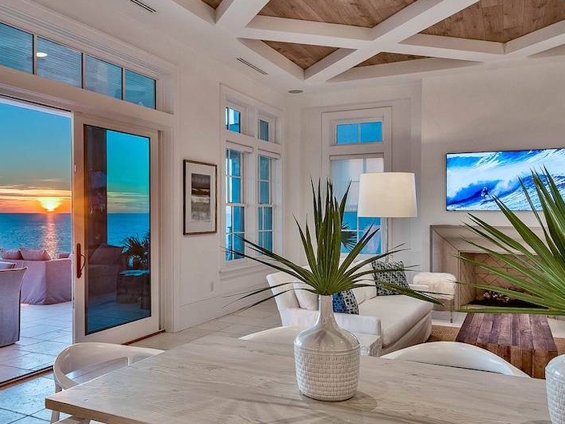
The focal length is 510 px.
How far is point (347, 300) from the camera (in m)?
3.822
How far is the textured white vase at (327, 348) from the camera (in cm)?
142.1
